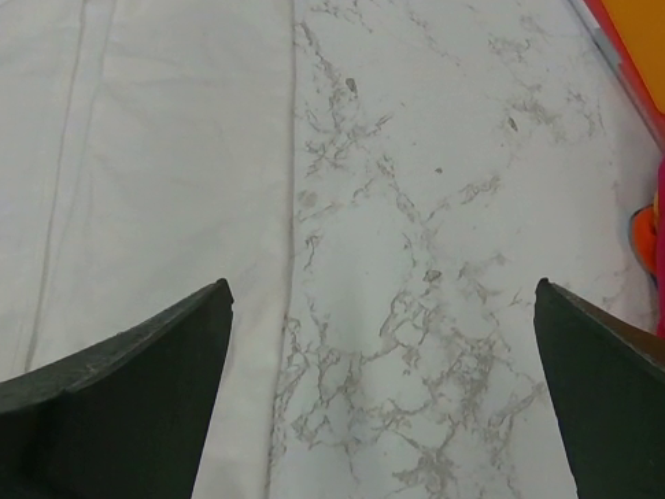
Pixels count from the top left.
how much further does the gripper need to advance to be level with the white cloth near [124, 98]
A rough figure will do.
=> About 9 inches
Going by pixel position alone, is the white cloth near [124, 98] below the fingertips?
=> No
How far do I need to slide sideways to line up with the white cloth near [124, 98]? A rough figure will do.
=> Left by 7 inches
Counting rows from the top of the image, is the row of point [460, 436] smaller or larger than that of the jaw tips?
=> Larger
